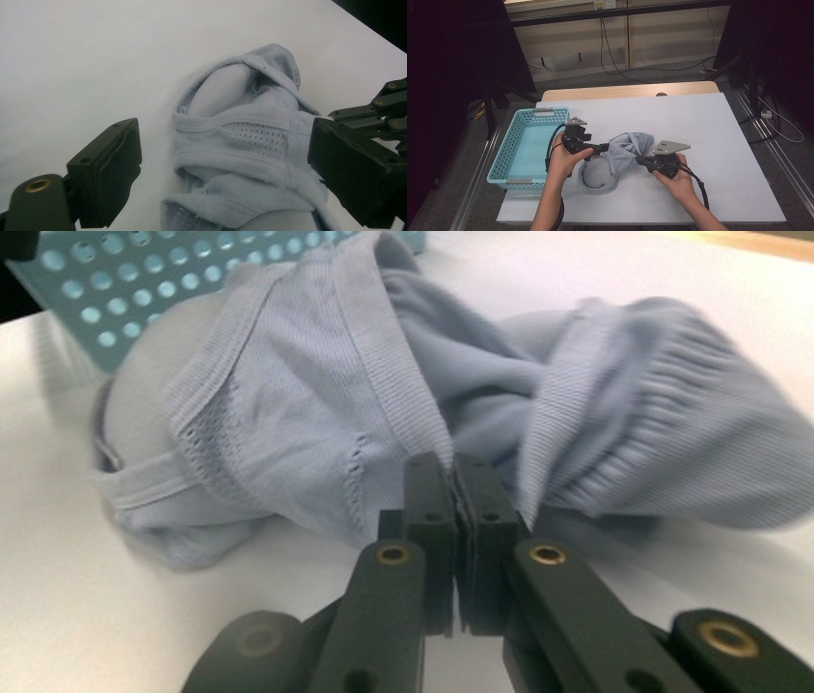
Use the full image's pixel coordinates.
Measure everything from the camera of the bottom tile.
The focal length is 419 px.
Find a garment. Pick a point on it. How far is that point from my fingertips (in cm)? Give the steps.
Where the fingertips would meet: pixel (439, 485), depth ≈ 11.2 cm
Garment: pixel (317, 412), depth ≈ 10.6 cm
Forward = object depth - fingertip depth = 10.6 - 11.2 = -0.6 cm
Right of the fingertips ≈ -3.1 cm
Down from the fingertips ≈ -1.9 cm
Distance = √(forward² + right² + down²) = √((-0.6)² + (-3.1)² + (-1.9)²) = 3.7 cm
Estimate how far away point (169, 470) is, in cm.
13.7
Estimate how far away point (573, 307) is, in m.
0.264
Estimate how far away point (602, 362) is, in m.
0.117
